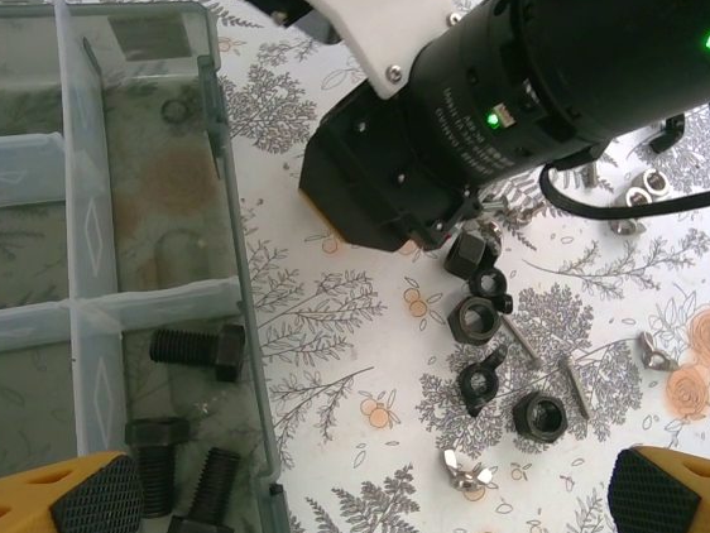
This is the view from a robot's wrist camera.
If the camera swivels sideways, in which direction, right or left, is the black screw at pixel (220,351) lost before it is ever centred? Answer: right
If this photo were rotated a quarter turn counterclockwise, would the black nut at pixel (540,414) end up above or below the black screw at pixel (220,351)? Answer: above
